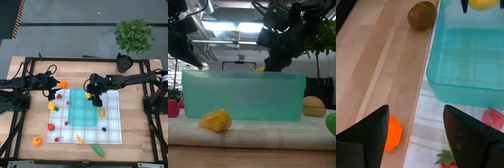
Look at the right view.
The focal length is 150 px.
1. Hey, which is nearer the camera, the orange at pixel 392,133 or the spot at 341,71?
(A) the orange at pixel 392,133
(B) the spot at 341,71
(A)
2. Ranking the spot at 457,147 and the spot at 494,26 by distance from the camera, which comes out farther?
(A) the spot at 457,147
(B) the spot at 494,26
(B)
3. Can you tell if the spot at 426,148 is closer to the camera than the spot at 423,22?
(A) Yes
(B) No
(A)
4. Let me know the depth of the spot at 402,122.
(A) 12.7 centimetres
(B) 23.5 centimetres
(B)
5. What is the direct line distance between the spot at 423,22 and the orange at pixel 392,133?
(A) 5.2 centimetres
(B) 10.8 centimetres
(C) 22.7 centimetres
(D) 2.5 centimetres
(C)
